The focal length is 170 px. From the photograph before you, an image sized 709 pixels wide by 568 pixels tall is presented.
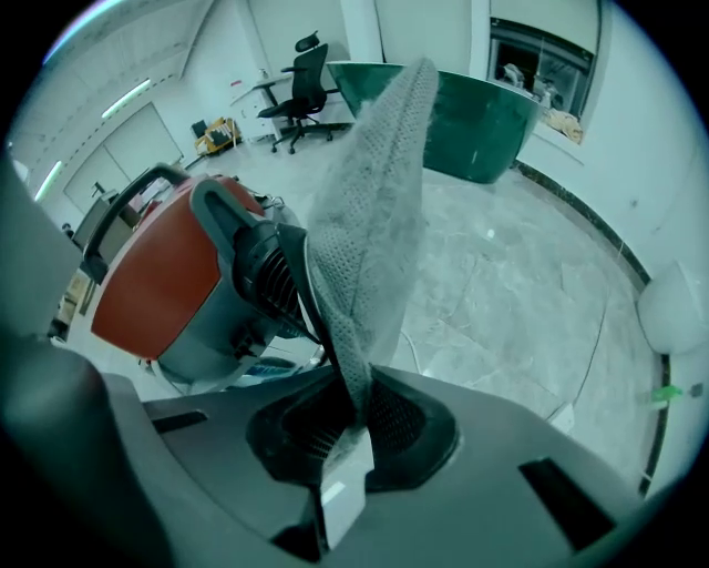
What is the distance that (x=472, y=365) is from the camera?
0.372m

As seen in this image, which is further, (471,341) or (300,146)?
(300,146)

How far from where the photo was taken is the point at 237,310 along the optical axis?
0.387 ft

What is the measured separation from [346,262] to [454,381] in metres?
0.466

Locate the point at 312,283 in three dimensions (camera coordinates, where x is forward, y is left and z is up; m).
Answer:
(0.076, 0.020, 0.001)

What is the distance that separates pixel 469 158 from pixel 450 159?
0.336 feet

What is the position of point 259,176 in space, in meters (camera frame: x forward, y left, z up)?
(1.122, 0.784, 0.881)

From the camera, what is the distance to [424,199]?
2.317 ft

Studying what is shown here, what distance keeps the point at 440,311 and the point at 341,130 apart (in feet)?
6.955

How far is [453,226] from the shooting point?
0.607 m

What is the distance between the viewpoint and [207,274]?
0.324ft

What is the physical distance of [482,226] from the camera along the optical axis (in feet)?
1.945

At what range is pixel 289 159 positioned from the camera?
1212mm

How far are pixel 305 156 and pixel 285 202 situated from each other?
700 mm

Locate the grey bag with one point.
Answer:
(371, 211)

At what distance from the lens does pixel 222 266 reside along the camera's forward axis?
0.336 ft

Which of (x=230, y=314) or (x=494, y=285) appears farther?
(x=494, y=285)

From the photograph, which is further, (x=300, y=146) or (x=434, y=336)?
(x=300, y=146)
